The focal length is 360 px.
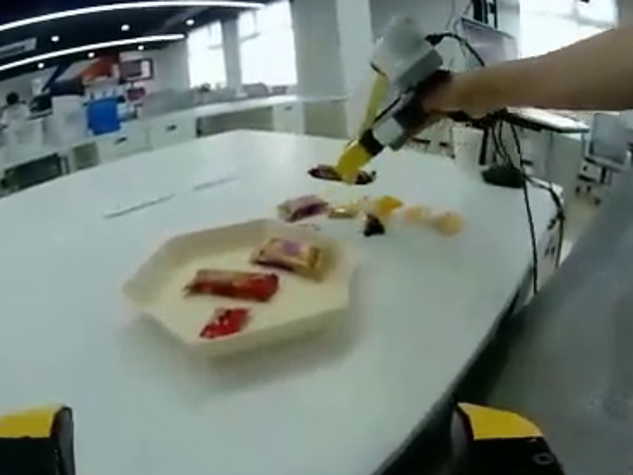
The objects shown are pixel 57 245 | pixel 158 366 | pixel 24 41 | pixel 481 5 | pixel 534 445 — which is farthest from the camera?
pixel 24 41

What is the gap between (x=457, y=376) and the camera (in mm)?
241

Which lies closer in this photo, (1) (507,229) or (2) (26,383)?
(2) (26,383)

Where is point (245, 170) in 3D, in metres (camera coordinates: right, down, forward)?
(-0.155, -0.151, 0.785)

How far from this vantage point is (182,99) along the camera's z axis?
12.480 ft

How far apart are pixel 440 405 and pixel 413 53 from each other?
337 millimetres

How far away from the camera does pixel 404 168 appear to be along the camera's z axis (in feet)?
2.518

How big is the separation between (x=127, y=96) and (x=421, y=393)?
5.496 m

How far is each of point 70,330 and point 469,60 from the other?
1.026 m

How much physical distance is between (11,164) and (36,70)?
15.153ft

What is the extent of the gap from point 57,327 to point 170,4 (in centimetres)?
567.8

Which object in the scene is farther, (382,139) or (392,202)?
(392,202)

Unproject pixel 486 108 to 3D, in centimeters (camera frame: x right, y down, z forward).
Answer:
(19.8, -14.6, 36.3)

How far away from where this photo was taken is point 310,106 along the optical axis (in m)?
4.277

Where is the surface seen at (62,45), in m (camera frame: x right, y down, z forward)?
(-4.087, -3.367, 4.322)

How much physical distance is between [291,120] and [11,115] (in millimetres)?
4213

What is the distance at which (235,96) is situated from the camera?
431.0 centimetres

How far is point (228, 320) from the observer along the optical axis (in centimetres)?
28.7

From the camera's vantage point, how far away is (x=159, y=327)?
29.2 cm

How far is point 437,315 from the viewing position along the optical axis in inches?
12.10

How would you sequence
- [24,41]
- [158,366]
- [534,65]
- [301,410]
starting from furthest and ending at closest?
1. [24,41]
2. [534,65]
3. [158,366]
4. [301,410]

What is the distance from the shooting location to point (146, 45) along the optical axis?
5.065 meters
